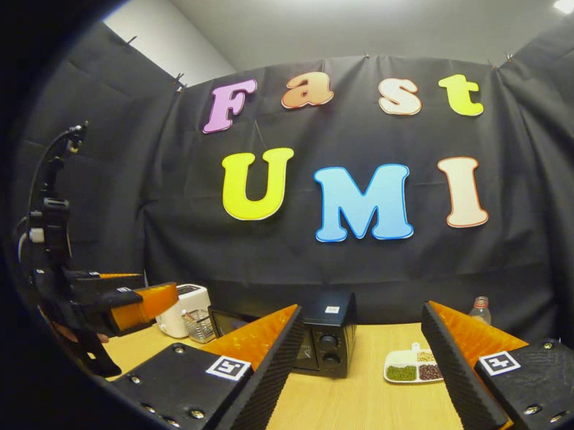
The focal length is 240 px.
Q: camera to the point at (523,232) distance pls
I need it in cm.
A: 48.4
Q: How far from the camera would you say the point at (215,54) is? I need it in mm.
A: 1828
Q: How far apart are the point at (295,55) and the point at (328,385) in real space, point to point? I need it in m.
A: 2.556
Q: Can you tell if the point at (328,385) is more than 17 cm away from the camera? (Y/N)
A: Y
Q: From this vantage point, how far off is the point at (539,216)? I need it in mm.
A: 453
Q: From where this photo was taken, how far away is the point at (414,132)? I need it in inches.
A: 27.2
